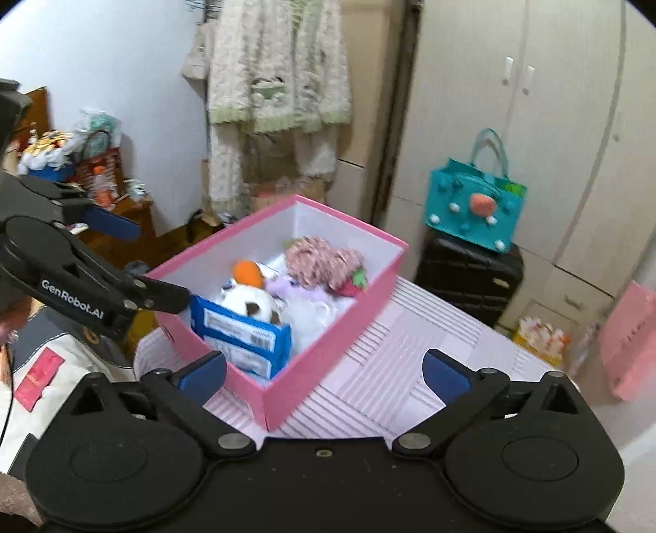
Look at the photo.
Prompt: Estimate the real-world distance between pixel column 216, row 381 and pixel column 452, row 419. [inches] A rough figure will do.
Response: Approximately 3 inches.

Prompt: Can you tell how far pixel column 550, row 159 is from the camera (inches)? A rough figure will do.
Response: Approximately 29 inches.

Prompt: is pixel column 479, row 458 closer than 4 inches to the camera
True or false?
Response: True.

